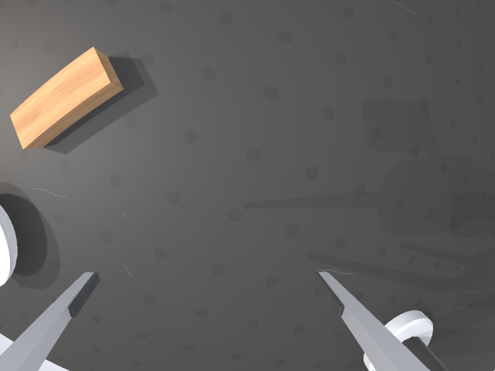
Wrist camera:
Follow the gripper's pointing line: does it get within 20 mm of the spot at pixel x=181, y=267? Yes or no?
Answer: no
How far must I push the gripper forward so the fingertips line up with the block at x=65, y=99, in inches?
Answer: about 3.1 in
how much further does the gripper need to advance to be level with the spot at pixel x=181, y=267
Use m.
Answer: about 0.098 m
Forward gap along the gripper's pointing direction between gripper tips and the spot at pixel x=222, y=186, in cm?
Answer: about 9.8 cm
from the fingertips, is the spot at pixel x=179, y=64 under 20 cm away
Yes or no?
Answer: yes
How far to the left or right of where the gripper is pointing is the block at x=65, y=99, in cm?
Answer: left by 9.5 cm
